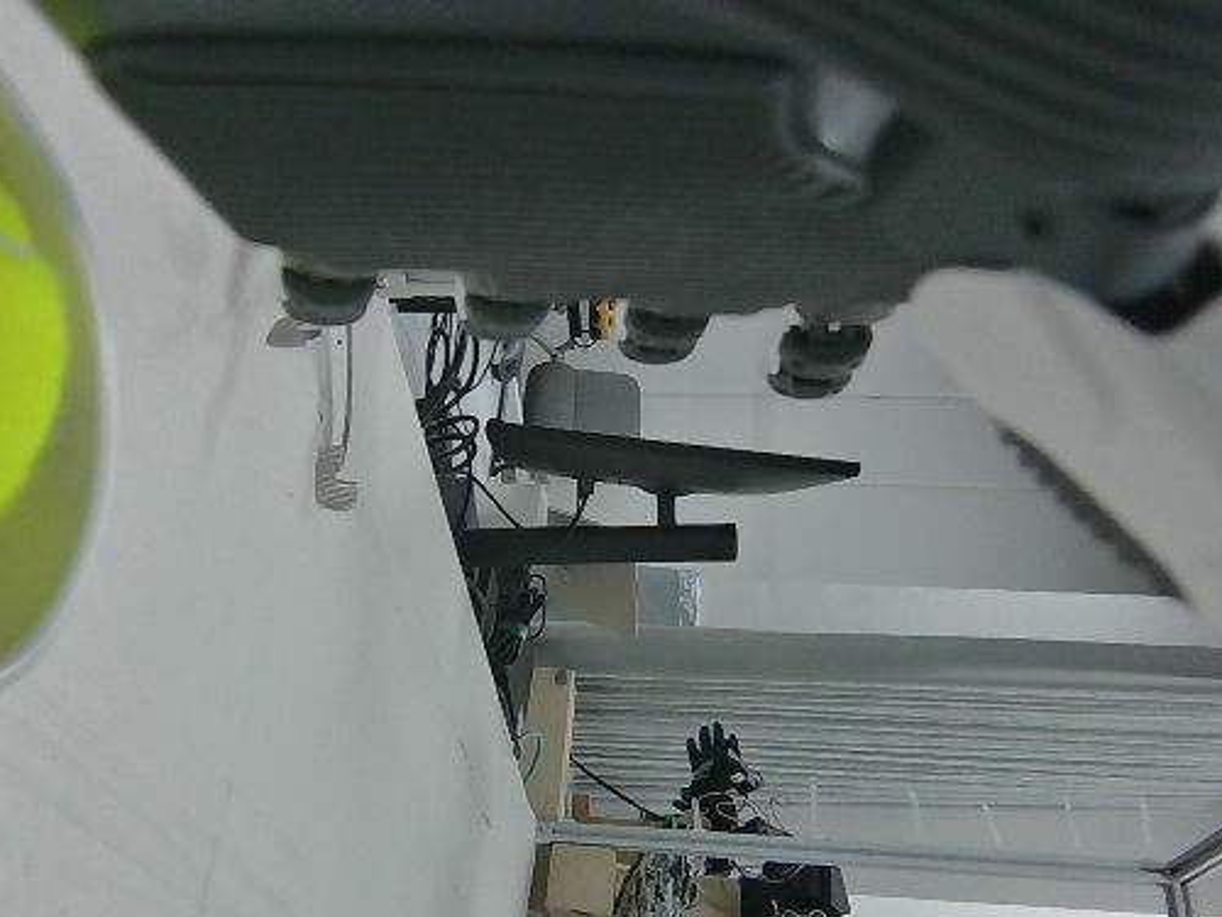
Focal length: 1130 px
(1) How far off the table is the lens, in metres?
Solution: 0.192 m
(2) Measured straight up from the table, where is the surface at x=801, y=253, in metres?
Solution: 0.200 m
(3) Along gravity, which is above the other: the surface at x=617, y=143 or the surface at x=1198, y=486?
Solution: the surface at x=1198, y=486
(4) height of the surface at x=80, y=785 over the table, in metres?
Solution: 0.000 m
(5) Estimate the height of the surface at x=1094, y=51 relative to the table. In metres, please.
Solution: 0.213 m
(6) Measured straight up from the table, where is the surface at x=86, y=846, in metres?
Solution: 0.000 m
